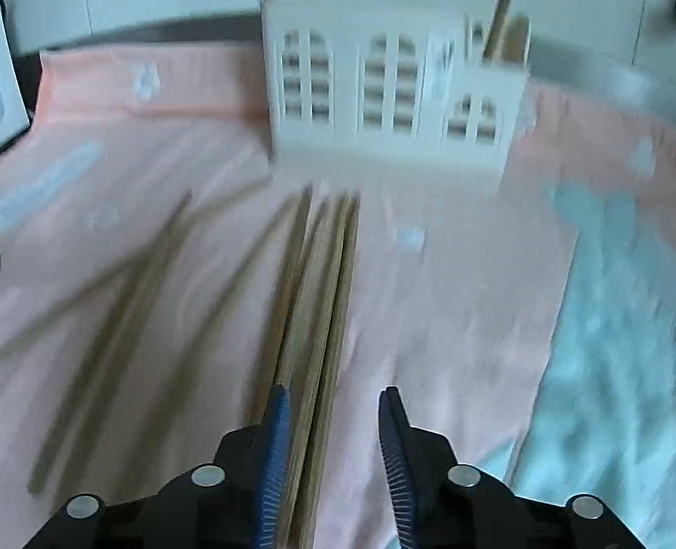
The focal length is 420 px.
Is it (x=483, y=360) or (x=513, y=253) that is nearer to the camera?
(x=483, y=360)

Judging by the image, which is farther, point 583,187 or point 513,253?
point 583,187

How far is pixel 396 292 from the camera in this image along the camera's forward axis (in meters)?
0.233

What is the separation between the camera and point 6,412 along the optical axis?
0.163 m

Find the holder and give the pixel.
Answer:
(392, 97)

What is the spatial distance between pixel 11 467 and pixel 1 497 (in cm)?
1.7

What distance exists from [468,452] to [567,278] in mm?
145

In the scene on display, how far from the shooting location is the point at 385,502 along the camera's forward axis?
14.6cm

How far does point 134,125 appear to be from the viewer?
1.393 feet

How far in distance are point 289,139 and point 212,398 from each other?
217 mm

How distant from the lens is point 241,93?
403 mm

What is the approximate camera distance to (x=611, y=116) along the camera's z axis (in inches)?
12.95

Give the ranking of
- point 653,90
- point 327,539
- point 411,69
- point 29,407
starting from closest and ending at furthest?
point 327,539 → point 29,407 → point 411,69 → point 653,90

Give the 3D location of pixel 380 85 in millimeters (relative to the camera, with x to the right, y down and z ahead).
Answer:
(30, -132, 269)

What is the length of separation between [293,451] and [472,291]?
0.137 metres

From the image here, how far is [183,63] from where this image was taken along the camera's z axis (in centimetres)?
40.7

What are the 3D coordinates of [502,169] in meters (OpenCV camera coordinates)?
(0.128, -0.083, 0.300)

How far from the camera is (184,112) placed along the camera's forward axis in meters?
0.432
